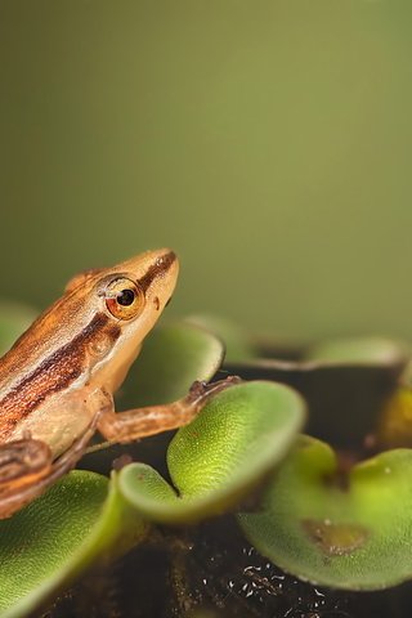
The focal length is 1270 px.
How far is pixel (75, 303) to the round green leaf at (218, 453), in centimeters? Answer: 3.4 centimeters
Which of the round green leaf at (218, 453) or pixel (312, 384) is the shorter distance from the camera? Answer: the round green leaf at (218, 453)
Given 40 centimeters, is pixel (75, 303) nearer the camera than that? Answer: yes
Checking: how far is pixel (273, 368) from my camera right now, in centimeters? Answer: 15.4 centimeters
does pixel (22, 406) sit further than 36 centimeters away from the lens Answer: no
Judging from the image, how far is pixel (22, 406) from pixel (312, 384), in centimeters? Answer: 3.6 centimeters
